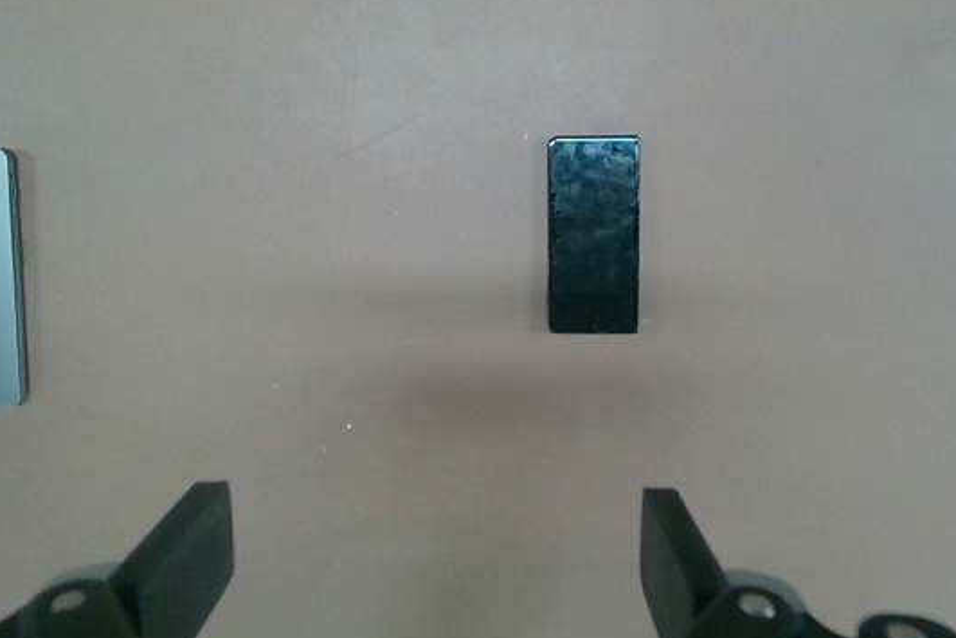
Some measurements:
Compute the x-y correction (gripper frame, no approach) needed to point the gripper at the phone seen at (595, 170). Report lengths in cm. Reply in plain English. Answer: The alignment correction needed for the phone seen at (595, 170) in the gripper's own frame is 9.7 centimetres to the right and 7.7 centimetres up.
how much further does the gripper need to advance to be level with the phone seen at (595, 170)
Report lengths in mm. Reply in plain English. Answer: Moving straight along its axis, the tool tip reaches the level of the phone seen at (595, 170) after 390 millimetres.
